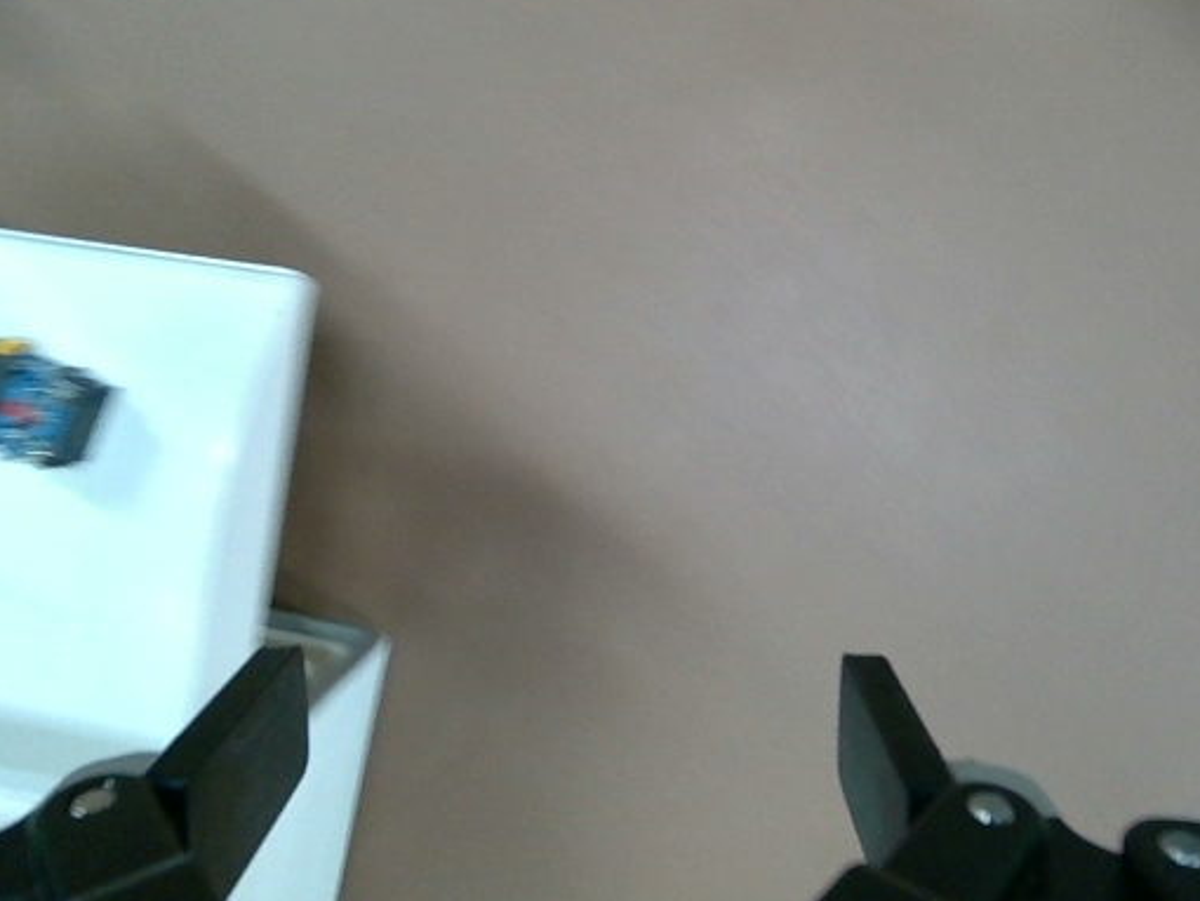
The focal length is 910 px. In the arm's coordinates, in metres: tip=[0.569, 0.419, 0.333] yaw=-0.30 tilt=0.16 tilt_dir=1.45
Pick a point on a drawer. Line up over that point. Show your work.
Drawer: at (116, 530)
Where the gripper would land: (635, 480)
Error right in the image ≈ -0.202 m
Error up in the image ≈ -0.002 m
Image right, in the arm's axes = (cos(yaw), sin(yaw)) = (cos(-0.30), sin(-0.30)) = (0.955, -0.296)
Image up, in the arm's axes = (-sin(yaw), cos(yaw)) = (0.296, 0.955)
Move = error right × image right + error up × image up = -0.202 × (0.955, -0.296) + (-0.002) × (0.296, 0.955) = (-0.194, 0.058) m
Target = tip + move = (0.569, 0.419) + (-0.194, 0.058) = (0.375, 0.477) m
Distance to move = √((-0.194)² + 0.058²) = 0.202 m
Already lined up (within 0.02 m)? 0.202 ≥ 0.02, so no
